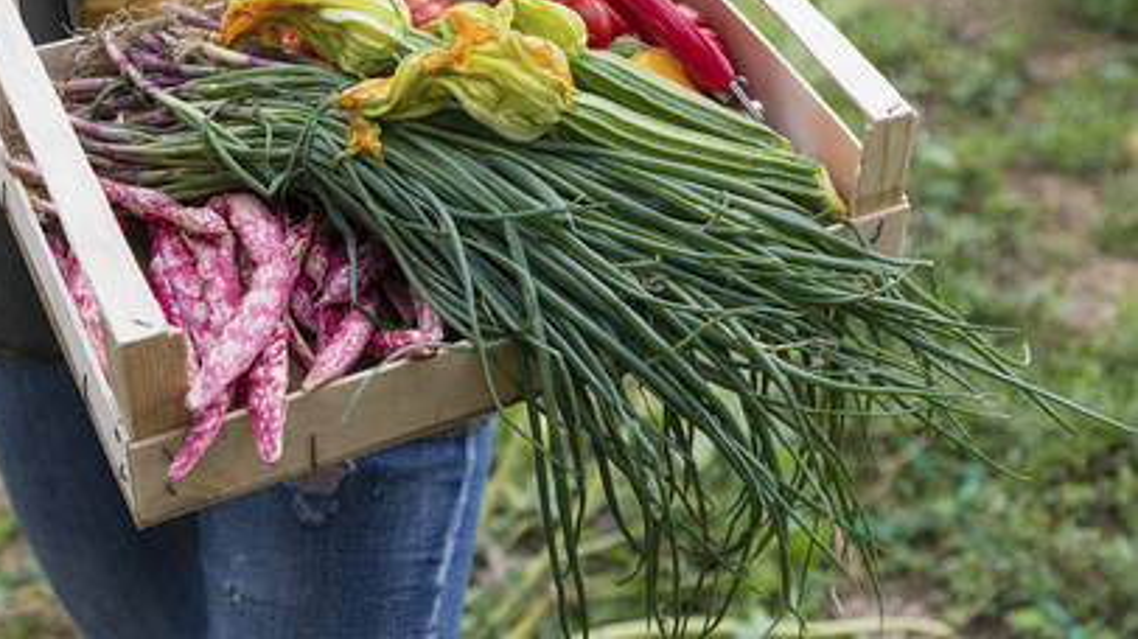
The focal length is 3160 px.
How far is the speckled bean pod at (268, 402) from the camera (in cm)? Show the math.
Endpoints: (278, 326), (274, 462)
Physical size ≈ 6.9 cm
Size in pixels = √((278 − 274)² + (462 − 326)²) = 136 px
Distance = focal length × physical size / size in pixels = 3160 × 6.9 / 136 = 160.3 cm
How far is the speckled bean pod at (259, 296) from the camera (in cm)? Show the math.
Endpoints: (248, 194), (207, 408)
Physical size ≈ 11.3 cm
Size in pixels = √((248 − 207)² + (408 − 194)²) = 218 px
Distance = focal length × physical size / size in pixels = 3160 × 11.3 / 218 = 163.8 cm
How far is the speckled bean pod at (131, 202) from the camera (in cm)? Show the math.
Endpoints: (8, 165), (229, 228)
Physical size ≈ 12.3 cm
Size in pixels = √((229 − 8)² + (228 − 165)²) = 230 px
Distance = focal length × physical size / size in pixels = 3160 × 12.3 / 230 = 169.0 cm
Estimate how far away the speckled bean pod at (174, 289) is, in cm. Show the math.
Endpoints: (153, 223), (193, 374)
Physical size ≈ 8.2 cm
Size in pixels = √((193 − 153)² + (374 − 223)²) = 156 px
Distance = focal length × physical size / size in pixels = 3160 × 8.2 / 156 = 166.1 cm
